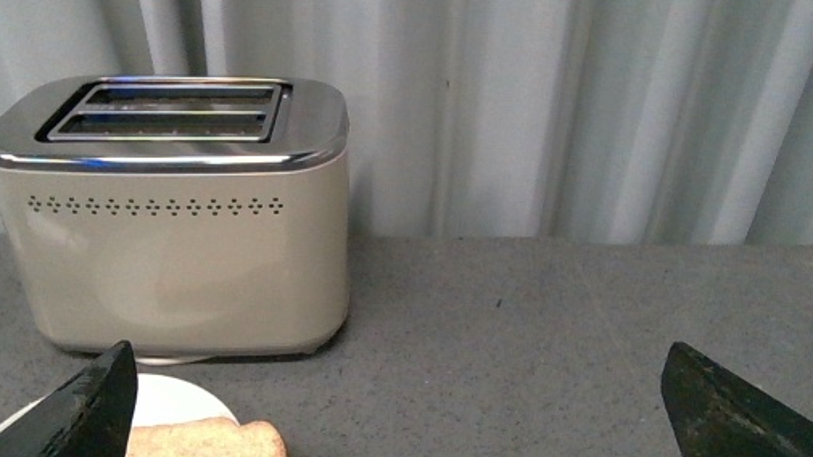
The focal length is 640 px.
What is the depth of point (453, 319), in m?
0.549
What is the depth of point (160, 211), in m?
0.423
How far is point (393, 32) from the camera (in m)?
0.576
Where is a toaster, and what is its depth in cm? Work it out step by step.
Pixel: (174, 206)
Endpoints: (2, 217), (346, 217)
Size in pixels = 346 - 2 = 344 px
Real size ≈ 23.8 cm
Distance = focal length · real size / size in pixels = 640 · 23.8 / 344 = 44.3 cm
